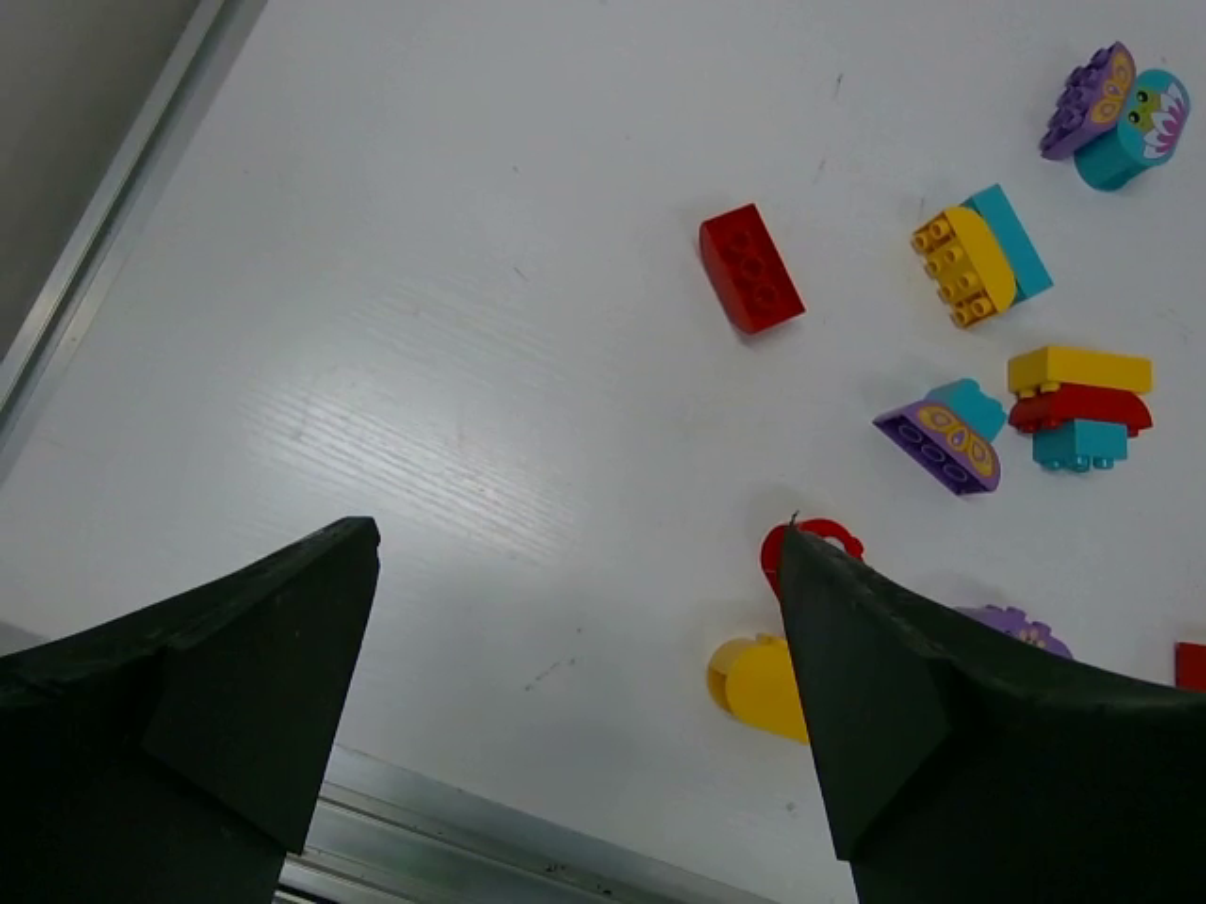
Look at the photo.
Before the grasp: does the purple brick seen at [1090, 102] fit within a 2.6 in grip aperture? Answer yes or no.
yes
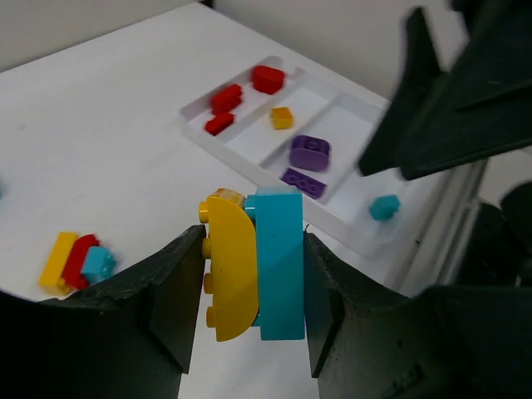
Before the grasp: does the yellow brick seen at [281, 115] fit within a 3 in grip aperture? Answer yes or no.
yes
